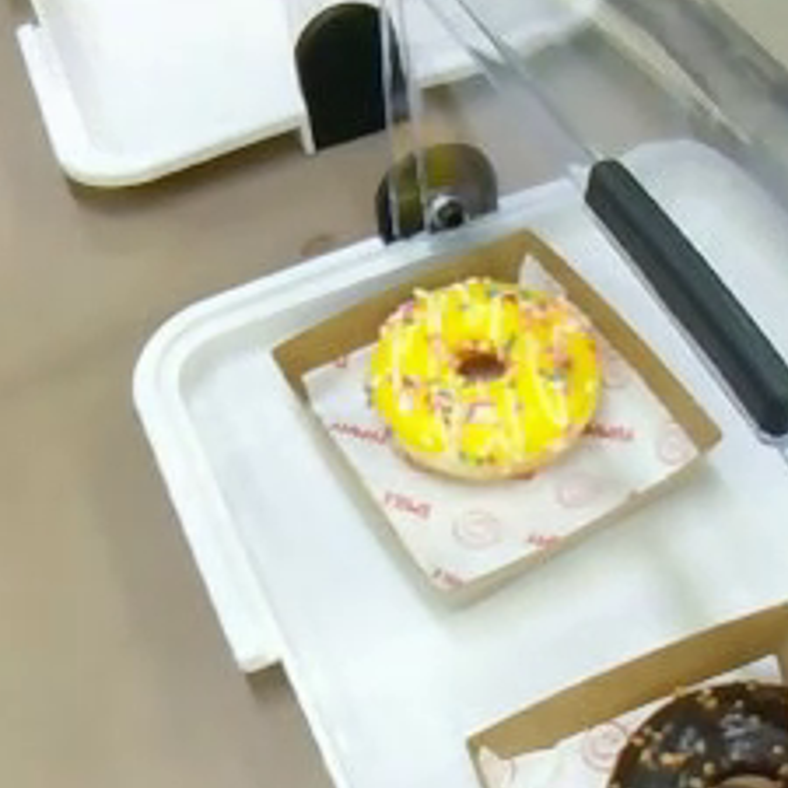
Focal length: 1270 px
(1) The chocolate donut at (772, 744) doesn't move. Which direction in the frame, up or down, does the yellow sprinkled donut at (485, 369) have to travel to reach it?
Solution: down
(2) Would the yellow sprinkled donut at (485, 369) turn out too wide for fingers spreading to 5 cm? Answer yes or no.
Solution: Yes.
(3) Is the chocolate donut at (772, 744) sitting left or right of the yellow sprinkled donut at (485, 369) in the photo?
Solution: right
